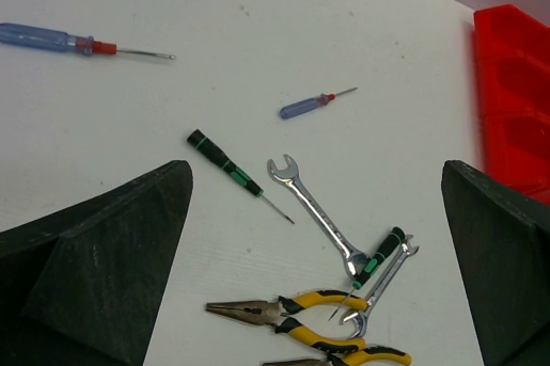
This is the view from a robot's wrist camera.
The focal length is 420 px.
Using only one horizontal arrow key, which one, right or left, walks a crosshair from the green-handled screwdriver at 197,139 onto the small blue screwdriver at 311,104?
right
From the camera's viewpoint, should the green-handled screwdriver at 197,139 be moved left or right to close the sideways gap to the small blue screwdriver at 311,104?
right
